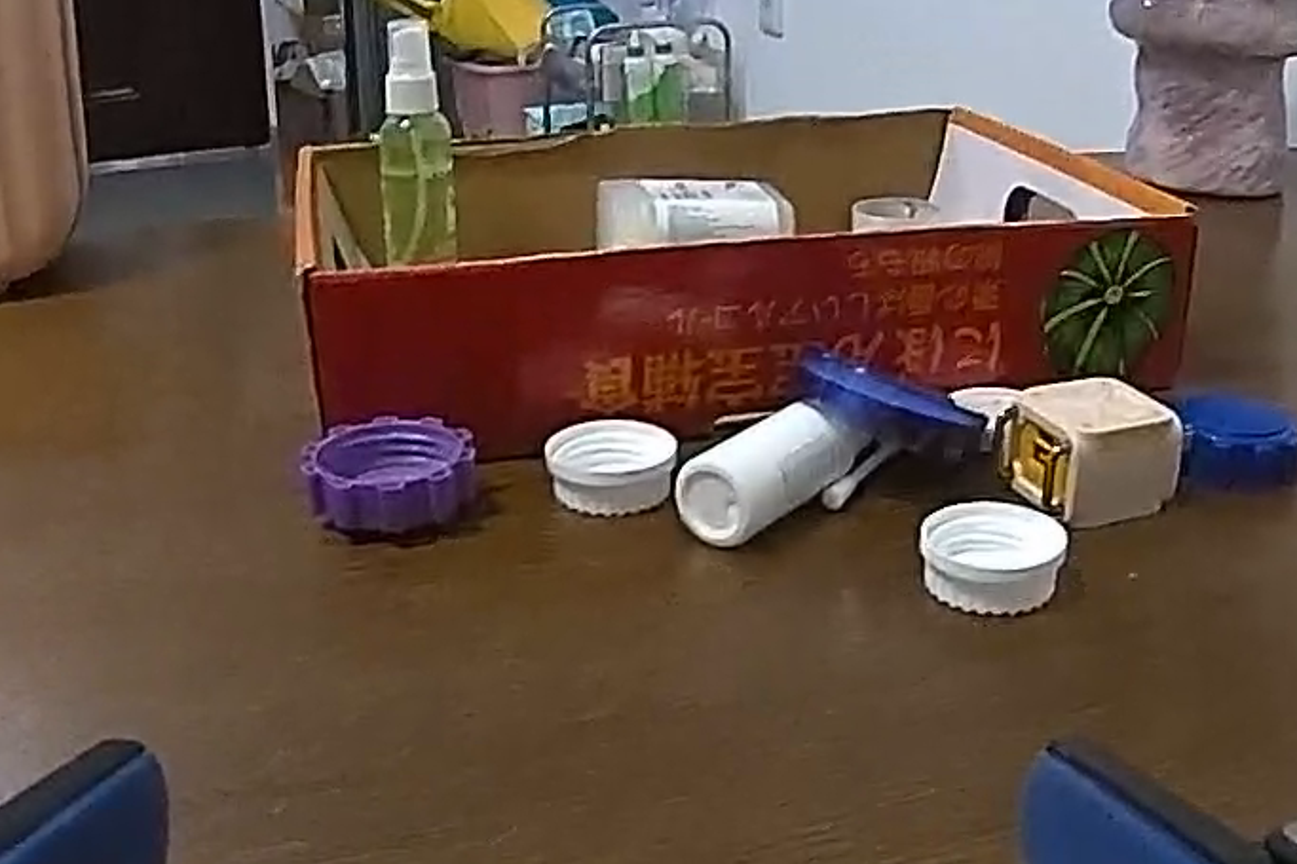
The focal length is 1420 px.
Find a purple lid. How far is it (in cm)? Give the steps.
Location: (392, 479)
Edges: (305, 483), (478, 474)
Size in pixels = sqrt((478 - 305)**2 + (483 - 474)**2) = 173 px
Physical size ~ 5.2 cm
Depth = focal length * physical size / size in pixels = 1420 * 5.2 / 173 = 42.7 cm
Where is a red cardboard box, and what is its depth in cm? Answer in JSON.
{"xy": [743, 327], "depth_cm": 47.6}
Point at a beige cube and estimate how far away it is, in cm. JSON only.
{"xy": [1089, 450], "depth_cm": 40.8}
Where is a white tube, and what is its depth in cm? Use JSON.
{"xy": [771, 473], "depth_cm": 41.4}
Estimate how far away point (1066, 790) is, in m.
0.127
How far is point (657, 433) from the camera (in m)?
0.456
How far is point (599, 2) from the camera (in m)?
2.705
